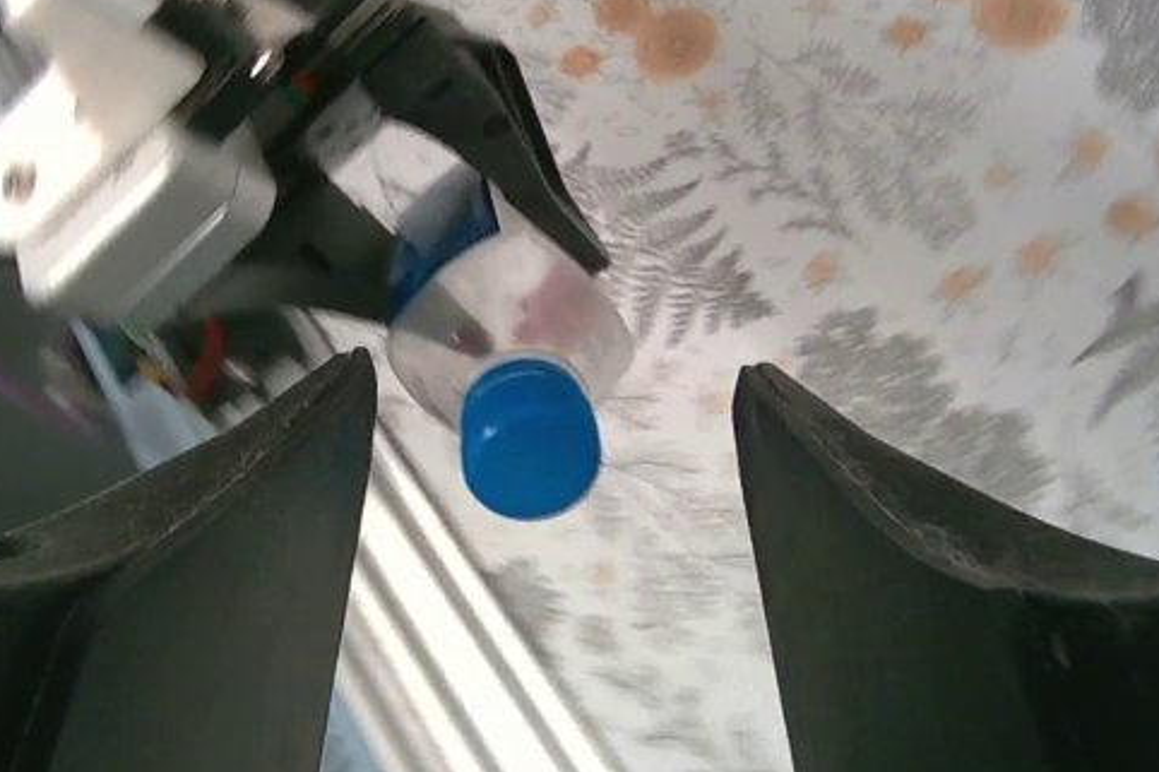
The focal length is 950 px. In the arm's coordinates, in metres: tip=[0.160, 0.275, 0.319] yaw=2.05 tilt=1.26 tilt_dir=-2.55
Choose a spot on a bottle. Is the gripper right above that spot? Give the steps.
Bottle: pixel (508, 342)
Going straight down, the gripper lands at: (798, 539)
Offset right in the image ≈ -0.035 m
Offset up in the image ≈ 0.026 m
Image right, in the arm's axes = (cos(yaw), sin(yaw)) = (cos(2.05), sin(2.05)) = (-0.461, 0.887)
Image up, in the arm's axes = (-sin(yaw), cos(yaw)) = (-0.887, -0.461)
Move = offset right × image right + offset up × image up = -0.035 × (-0.461, 0.887) + 0.026 × (-0.887, -0.461) = (-0.007, -0.043) m
New position = tip + move = (0.160, 0.275) + (-0.007, -0.043) = (0.153, 0.232) m
Length of the move = √((-0.007)² + (-0.043)²) = 0.044 m
Lined up (within 0.02 m)? 0.044 ≥ 0.02, so no
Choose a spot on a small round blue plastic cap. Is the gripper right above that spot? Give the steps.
Small round blue plastic cap: pixel (530, 438)
Going straight down, the gripper lands at: (798, 539)
Offset right in the image ≈ -0.022 m
Offset up in the image ≈ 0.000 m
Image right, in the arm's axes = (cos(yaw), sin(yaw)) = (cos(2.05), sin(2.05)) = (-0.461, 0.887)
Image up, in the arm's axes = (-sin(yaw), cos(yaw)) = (-0.887, -0.461)
Move = offset right × image right + offset up × image up = -0.022 × (-0.461, 0.887) + 0.000 × (-0.887, -0.461) = (0.010, -0.020) m
New position = tip + move = (0.160, 0.275) + (0.010, -0.020) = (0.170, 0.255) m
Length of the move = √(0.010² + (-0.020)²) = 0.022 m
Lined up (within 0.02 m)? 0.022 ≥ 0.02, so no
